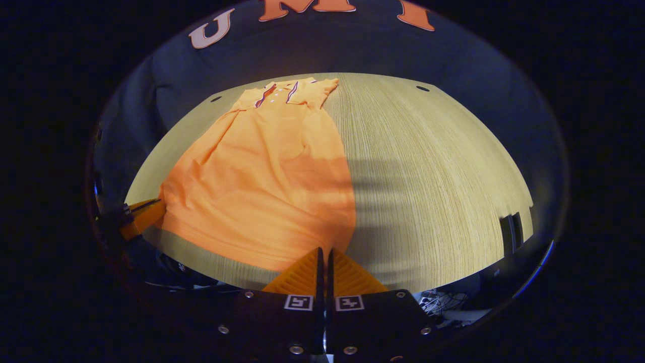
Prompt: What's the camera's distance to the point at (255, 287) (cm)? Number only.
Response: 11.8

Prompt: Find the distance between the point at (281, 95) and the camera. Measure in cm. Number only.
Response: 34.3

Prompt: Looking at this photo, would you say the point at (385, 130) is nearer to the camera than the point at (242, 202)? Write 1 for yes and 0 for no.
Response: 0

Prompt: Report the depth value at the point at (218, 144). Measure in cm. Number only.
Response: 24.1

